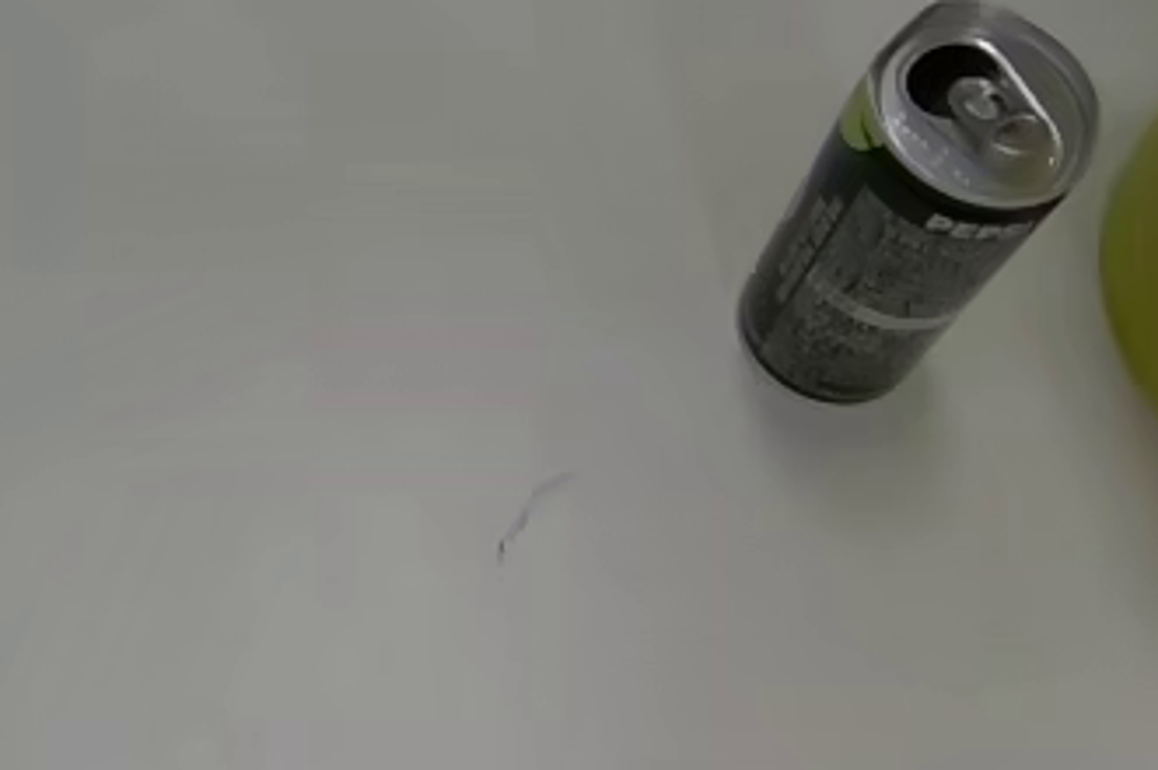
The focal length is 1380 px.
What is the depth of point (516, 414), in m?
0.362
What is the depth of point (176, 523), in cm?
33.8
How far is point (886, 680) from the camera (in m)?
0.351
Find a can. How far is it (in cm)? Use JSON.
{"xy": [914, 208], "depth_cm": 29.2}
